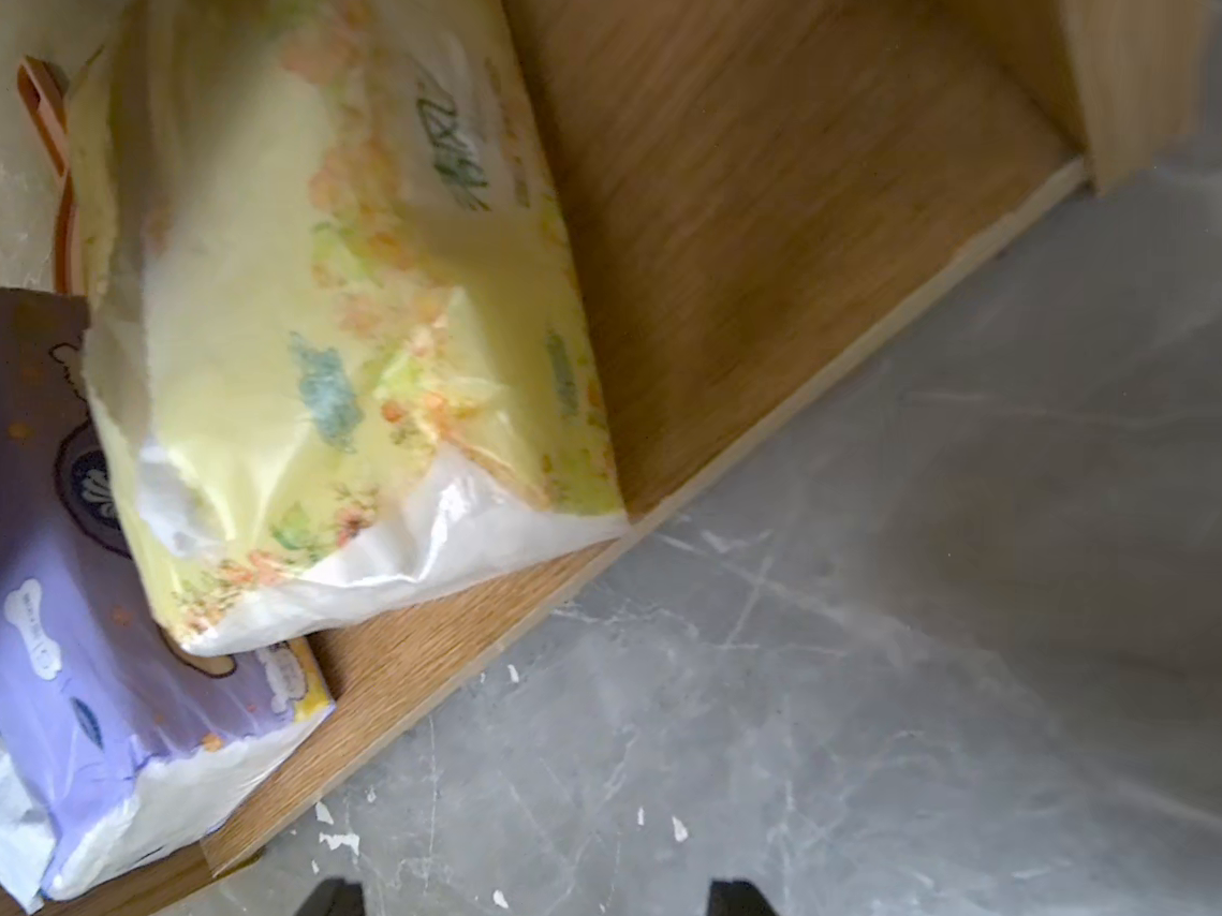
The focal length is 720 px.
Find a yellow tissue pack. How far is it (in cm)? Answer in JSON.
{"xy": [346, 384], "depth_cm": 10.8}
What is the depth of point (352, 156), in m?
0.10
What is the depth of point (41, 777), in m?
0.18
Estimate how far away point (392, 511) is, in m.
0.11
